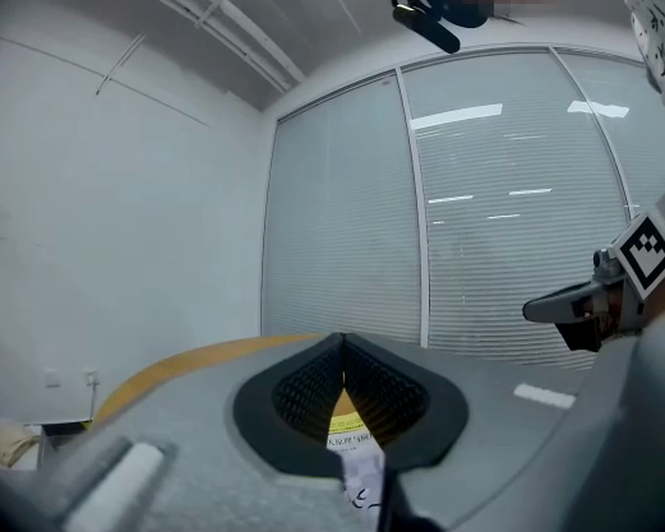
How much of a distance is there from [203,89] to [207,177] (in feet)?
2.81

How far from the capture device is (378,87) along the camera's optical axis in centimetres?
97.9

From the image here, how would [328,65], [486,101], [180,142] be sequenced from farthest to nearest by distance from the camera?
[328,65]
[180,142]
[486,101]

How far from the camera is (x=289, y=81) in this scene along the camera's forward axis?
4.475 ft

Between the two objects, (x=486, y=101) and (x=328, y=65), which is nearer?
(x=486, y=101)

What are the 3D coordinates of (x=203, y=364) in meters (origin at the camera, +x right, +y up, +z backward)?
(-0.425, -0.335, -0.553)

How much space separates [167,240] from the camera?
1034 millimetres

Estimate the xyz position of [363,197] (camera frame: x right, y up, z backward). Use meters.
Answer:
(0.169, 0.382, -1.011)

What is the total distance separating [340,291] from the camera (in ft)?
3.47

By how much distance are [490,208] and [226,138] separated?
6.441 ft

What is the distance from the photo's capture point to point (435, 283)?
31.61 inches

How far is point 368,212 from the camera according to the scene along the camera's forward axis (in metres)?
0.99

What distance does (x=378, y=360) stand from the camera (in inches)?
3.18

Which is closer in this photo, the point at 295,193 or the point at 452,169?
the point at 452,169

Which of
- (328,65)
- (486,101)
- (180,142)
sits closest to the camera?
(486,101)

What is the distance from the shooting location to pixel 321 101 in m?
1.23

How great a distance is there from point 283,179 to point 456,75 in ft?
4.58

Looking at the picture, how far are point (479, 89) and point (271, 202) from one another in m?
1.60

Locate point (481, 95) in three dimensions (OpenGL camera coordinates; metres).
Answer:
(0.833, 0.932, -0.638)

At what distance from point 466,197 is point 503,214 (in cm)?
18.8

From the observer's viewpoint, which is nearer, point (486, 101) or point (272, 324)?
point (486, 101)

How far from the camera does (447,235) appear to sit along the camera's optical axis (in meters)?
0.78

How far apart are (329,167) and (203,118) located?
3.905 feet
